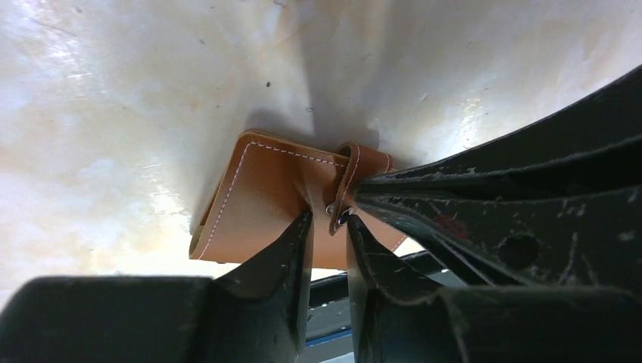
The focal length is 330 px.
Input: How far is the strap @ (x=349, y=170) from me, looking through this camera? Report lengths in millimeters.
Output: 137
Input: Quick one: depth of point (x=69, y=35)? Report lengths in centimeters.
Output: 8.9
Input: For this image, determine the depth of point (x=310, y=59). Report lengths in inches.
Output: 4.4
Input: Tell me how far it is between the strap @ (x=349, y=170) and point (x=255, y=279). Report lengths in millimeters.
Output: 72
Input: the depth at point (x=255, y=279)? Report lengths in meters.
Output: 0.076
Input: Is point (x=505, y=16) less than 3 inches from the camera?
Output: no
